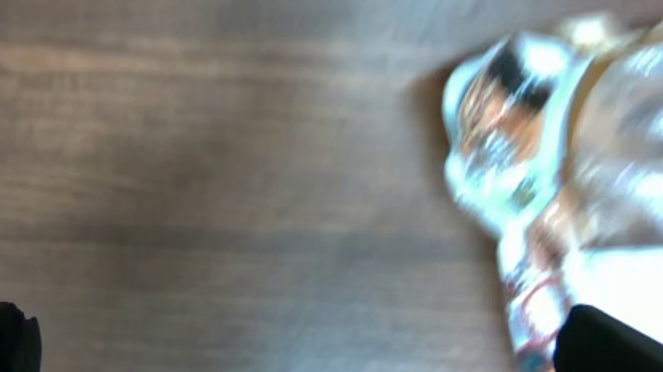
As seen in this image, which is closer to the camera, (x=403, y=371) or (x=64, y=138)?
(x=64, y=138)

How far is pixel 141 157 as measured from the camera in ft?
0.64

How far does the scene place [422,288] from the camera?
21.0 cm

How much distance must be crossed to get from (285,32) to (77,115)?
86mm

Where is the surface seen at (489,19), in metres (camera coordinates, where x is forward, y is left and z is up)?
(0.192, -0.057, 0.061)

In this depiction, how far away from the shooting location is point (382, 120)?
0.20 m

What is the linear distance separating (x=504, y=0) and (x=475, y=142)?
0.06 m

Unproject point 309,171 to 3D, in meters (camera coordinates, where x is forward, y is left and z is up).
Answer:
(0.199, 0.009, 0.006)

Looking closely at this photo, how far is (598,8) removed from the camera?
19.3 cm

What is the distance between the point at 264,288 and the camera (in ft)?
0.68

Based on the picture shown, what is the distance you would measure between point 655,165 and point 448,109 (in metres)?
0.07

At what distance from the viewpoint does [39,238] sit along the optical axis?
0.651 feet

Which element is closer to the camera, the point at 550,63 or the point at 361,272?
the point at 550,63

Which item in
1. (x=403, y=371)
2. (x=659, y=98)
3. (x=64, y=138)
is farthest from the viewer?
(x=403, y=371)

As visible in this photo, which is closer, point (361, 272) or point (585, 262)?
point (585, 262)

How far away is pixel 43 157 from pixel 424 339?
0.17 meters

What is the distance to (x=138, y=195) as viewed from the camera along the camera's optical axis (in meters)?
0.20

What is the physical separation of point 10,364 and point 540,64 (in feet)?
0.55

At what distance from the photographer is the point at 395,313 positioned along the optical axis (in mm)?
211

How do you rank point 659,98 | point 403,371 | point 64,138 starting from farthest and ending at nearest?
point 403,371 → point 64,138 → point 659,98

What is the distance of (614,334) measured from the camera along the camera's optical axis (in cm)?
8.6

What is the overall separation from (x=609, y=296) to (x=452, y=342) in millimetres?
61

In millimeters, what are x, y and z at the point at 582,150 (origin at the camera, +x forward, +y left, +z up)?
(174, -80, 12)
